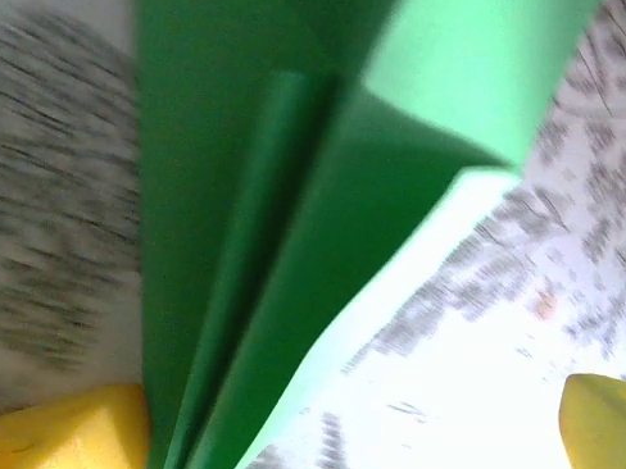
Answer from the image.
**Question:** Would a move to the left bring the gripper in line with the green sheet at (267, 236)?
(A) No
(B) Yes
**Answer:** (B)

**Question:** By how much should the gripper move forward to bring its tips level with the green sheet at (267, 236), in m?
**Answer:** 0.018 metres

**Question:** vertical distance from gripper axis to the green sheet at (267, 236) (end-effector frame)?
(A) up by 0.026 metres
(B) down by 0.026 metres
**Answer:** (A)

